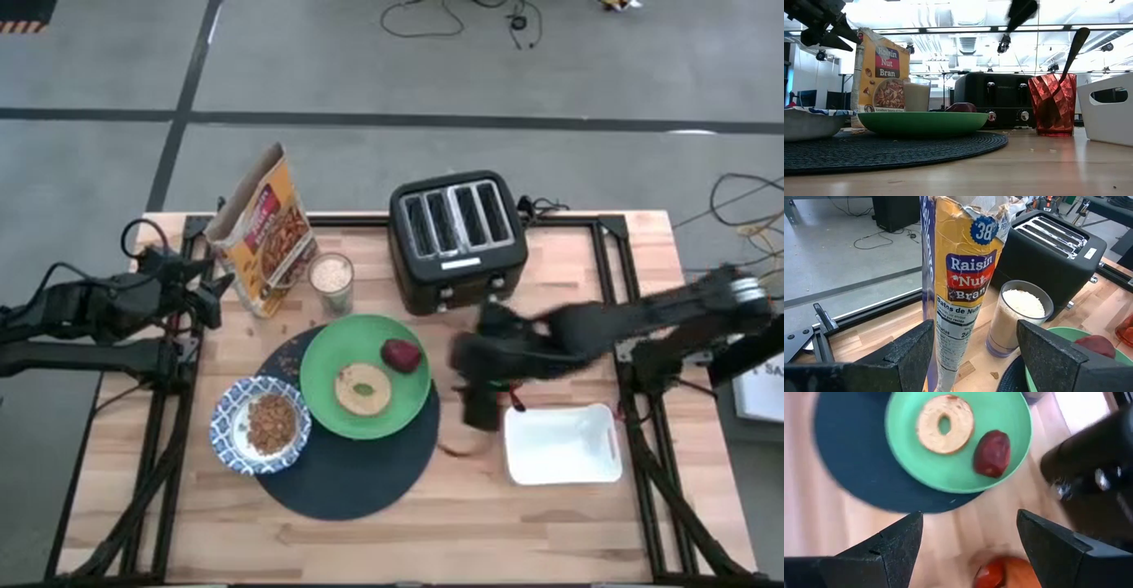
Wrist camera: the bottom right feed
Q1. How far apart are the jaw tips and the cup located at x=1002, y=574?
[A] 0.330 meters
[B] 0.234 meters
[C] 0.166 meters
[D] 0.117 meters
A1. B

